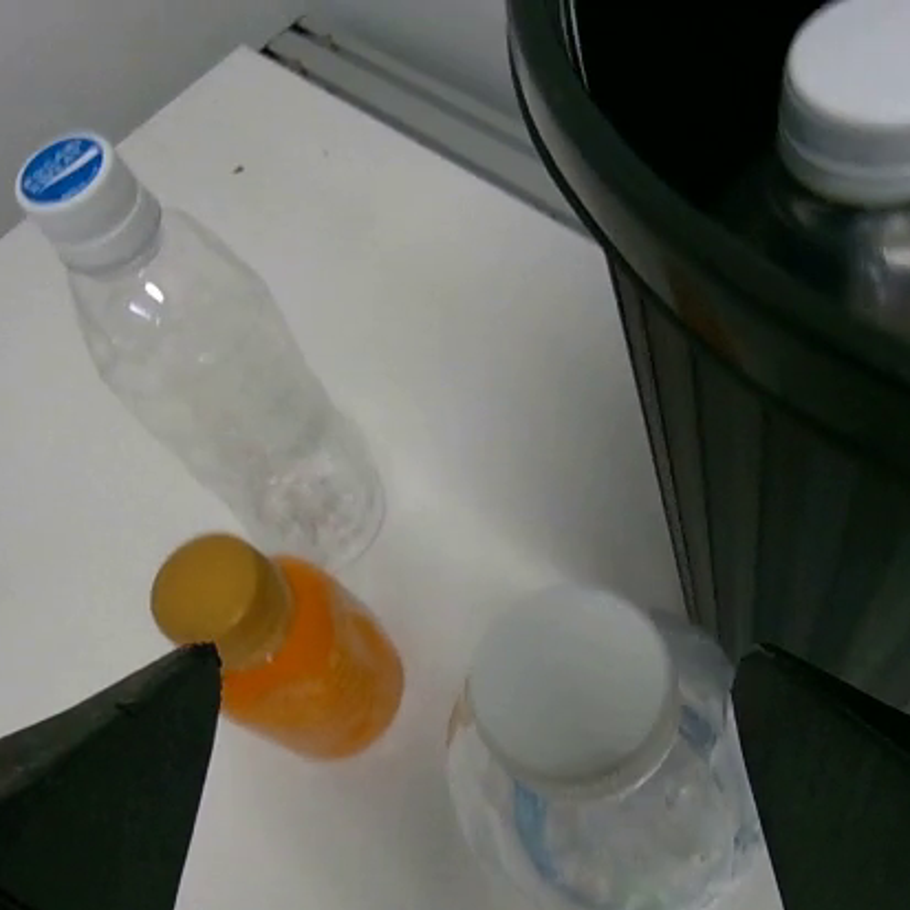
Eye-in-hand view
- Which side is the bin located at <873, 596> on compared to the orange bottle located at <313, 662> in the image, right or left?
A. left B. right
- B.
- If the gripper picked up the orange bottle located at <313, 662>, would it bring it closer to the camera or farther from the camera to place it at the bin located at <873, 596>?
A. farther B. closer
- B.
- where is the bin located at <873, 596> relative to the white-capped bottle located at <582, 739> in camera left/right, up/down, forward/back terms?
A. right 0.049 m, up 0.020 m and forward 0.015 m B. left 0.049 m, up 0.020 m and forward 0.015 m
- A.
